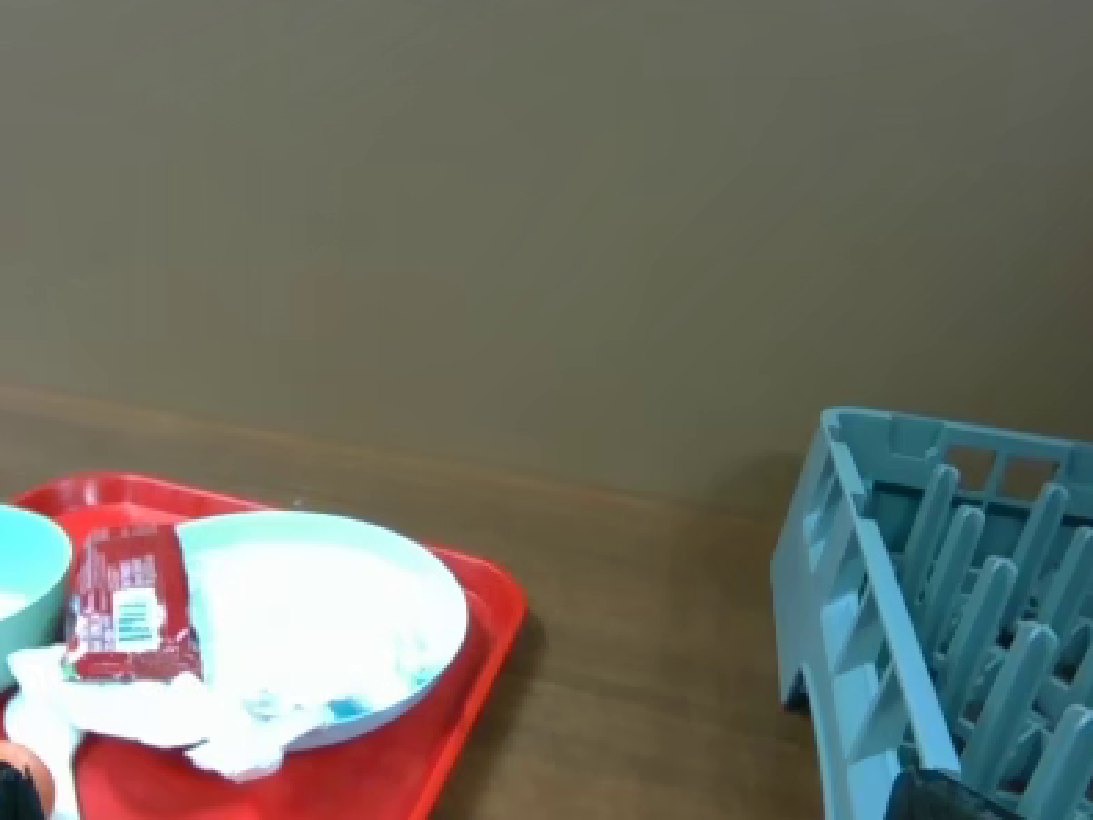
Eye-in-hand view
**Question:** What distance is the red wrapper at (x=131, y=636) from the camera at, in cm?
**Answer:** 36.3

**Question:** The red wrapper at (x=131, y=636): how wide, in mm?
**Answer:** 47

